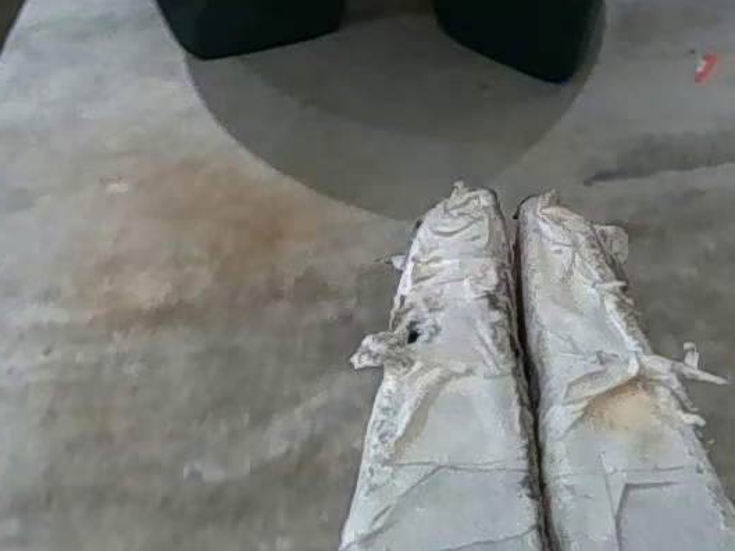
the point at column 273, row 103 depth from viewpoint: 118.3 cm
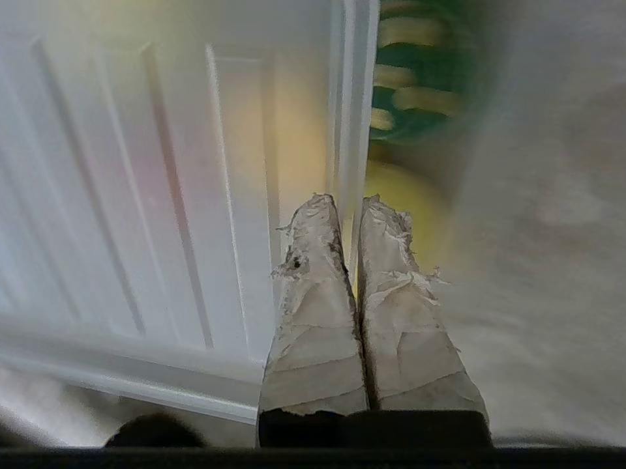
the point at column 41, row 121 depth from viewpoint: 19.7 cm
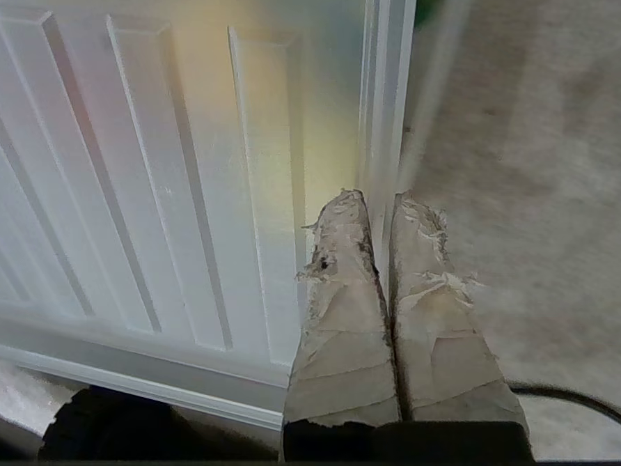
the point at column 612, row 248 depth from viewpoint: 20.1 cm
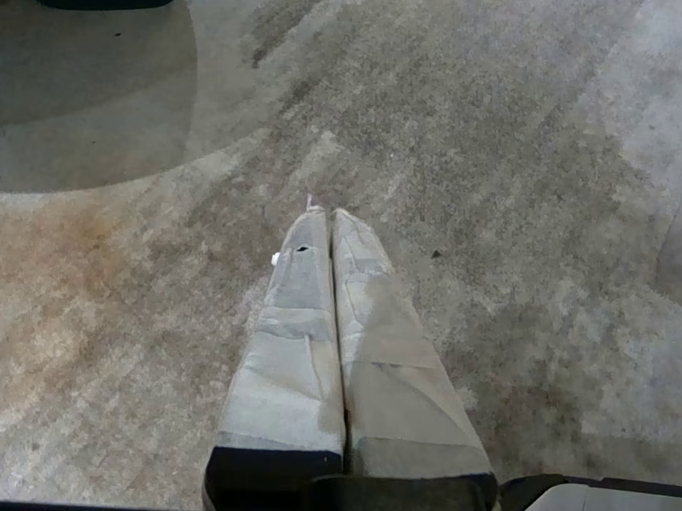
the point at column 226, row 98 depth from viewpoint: 77.8 cm
